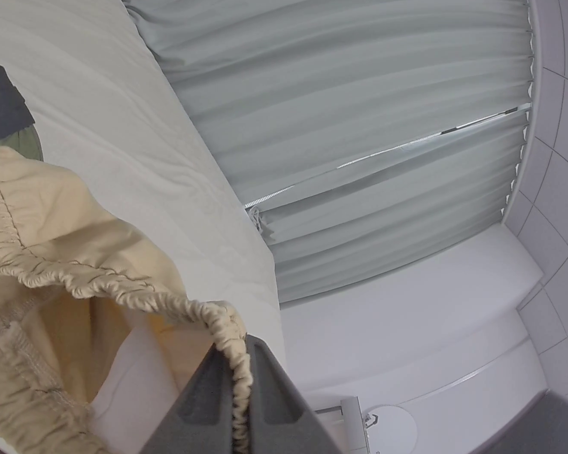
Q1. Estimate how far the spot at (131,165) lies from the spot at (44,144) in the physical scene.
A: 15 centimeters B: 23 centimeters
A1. B

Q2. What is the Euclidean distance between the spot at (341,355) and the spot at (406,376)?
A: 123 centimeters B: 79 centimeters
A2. B

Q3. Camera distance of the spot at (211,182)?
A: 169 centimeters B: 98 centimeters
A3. B

